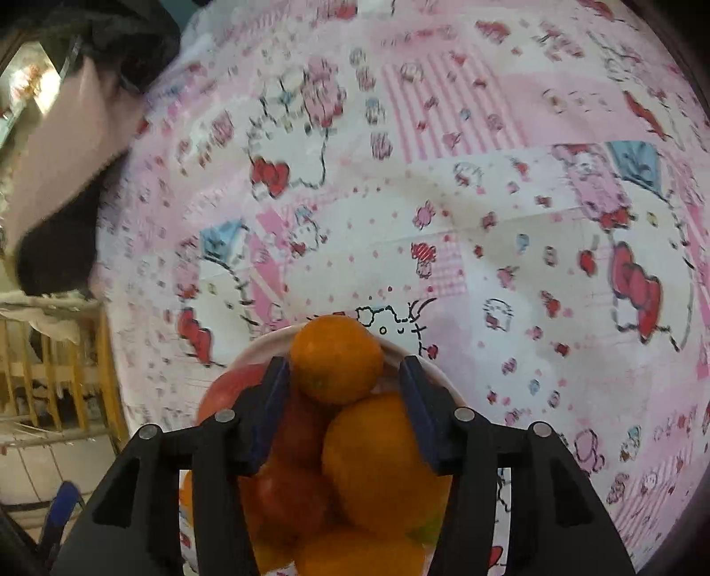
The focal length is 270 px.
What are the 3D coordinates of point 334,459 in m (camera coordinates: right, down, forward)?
(-0.004, 0.072, 0.104)

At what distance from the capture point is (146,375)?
0.255 meters

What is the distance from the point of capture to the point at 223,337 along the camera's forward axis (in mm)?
208

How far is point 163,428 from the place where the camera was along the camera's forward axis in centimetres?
24.7

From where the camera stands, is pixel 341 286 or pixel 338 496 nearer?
pixel 338 496

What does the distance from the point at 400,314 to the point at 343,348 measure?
5.3 cm

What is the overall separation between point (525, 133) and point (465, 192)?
0.061m

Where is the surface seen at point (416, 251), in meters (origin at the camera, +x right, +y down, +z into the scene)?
(0.043, -0.026, 0.156)

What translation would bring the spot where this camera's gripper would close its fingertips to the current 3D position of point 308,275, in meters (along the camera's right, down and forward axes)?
(-0.025, -0.049, 0.053)

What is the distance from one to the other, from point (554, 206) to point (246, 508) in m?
0.217

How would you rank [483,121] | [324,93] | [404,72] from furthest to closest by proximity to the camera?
[324,93] > [404,72] > [483,121]

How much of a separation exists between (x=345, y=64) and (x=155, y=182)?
0.856 ft

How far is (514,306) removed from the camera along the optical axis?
0.130 meters

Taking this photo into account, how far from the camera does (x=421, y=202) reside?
0.154m

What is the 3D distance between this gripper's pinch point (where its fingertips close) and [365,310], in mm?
47

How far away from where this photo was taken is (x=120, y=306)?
28.1 centimetres

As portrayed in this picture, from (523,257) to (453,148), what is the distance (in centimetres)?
7.9

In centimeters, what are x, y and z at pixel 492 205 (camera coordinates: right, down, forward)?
(8.4, -5.1, 13.3)

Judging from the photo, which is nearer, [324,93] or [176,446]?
[176,446]

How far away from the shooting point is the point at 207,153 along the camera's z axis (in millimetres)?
229

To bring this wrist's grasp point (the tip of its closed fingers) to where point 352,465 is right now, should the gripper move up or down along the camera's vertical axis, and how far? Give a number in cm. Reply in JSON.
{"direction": "down", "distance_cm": 3.4}

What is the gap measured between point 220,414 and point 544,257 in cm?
16.7

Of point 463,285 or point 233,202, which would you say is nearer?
point 463,285

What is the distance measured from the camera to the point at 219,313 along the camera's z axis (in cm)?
21.1

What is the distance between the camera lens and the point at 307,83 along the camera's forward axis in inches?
7.38

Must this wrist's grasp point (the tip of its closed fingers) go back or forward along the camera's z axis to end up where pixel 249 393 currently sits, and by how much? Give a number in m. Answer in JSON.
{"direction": "back", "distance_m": 0.037}

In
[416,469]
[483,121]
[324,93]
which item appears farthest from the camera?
[324,93]
